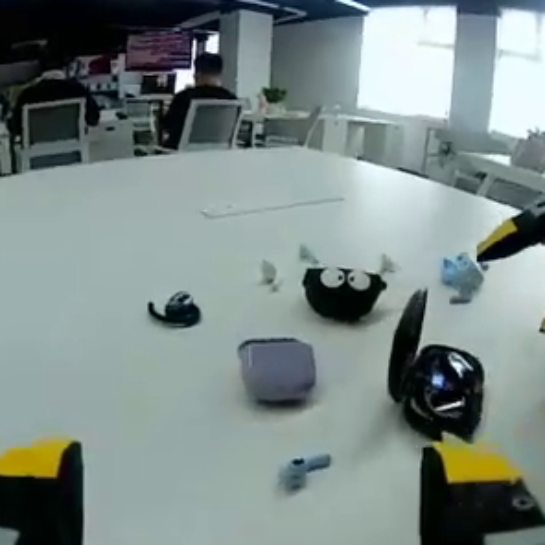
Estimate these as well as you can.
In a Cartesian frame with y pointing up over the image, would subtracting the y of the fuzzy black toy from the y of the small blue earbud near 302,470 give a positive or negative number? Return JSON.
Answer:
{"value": "negative"}
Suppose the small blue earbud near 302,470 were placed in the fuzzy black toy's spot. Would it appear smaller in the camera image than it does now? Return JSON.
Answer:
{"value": "yes"}
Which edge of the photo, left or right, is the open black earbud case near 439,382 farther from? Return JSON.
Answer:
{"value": "left"}
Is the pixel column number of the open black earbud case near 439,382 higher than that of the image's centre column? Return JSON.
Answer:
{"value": "yes"}
